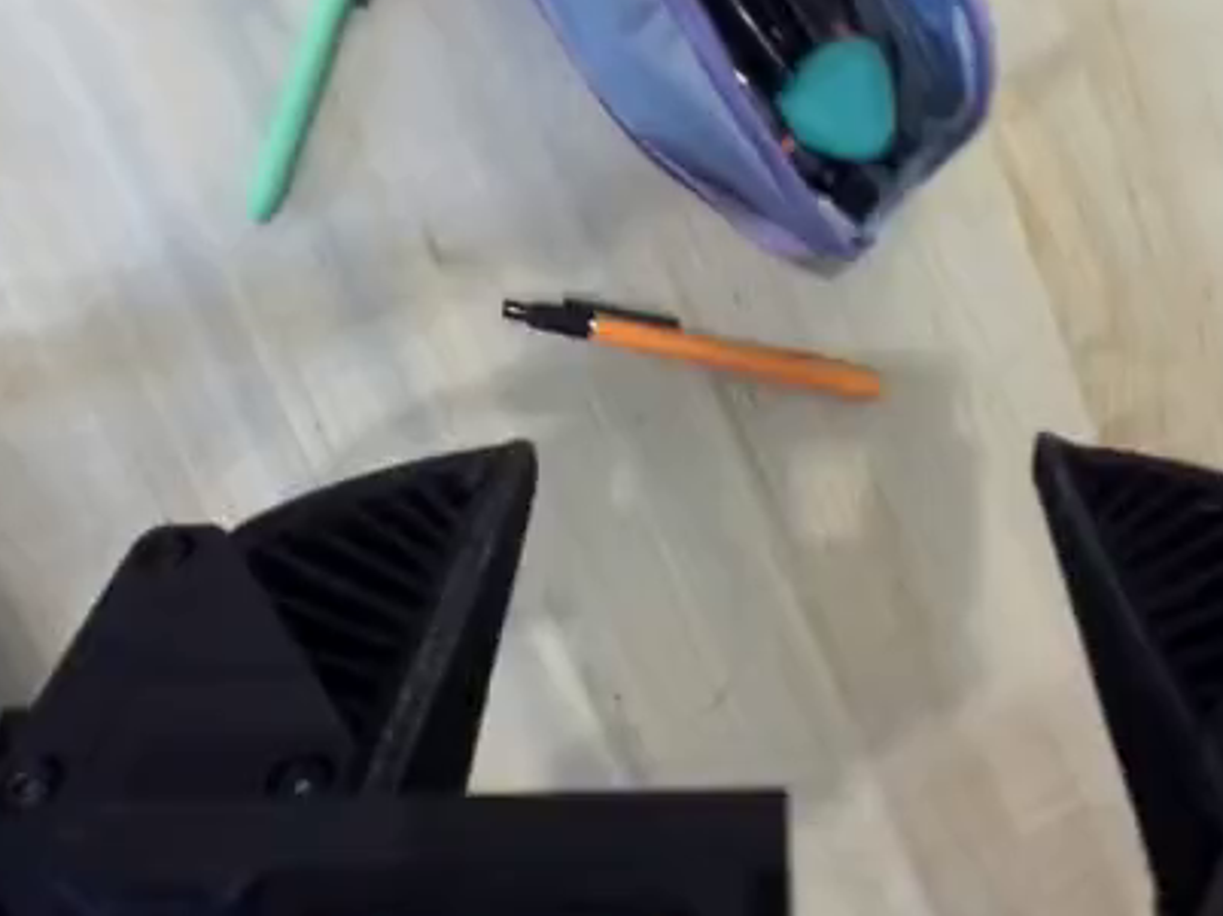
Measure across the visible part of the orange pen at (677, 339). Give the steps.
Actual size ≈ 14.1 cm
Edge pixels: (510, 301), (880, 387)
Size in the image = √((880 - 510)² + (387 - 301)²) = 380 px
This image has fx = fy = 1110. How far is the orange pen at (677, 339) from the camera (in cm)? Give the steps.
Depth = focal length × actual size / size in the image = 1110 × 14.1 / 380 = 41.2 cm
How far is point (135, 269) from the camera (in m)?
0.390
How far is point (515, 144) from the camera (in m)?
0.405
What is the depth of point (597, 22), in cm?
35.4
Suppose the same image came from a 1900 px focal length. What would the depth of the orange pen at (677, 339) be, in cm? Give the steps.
Depth = focal length × actual size / size in the image = 1900 × 14.1 / 380 = 70.5 cm
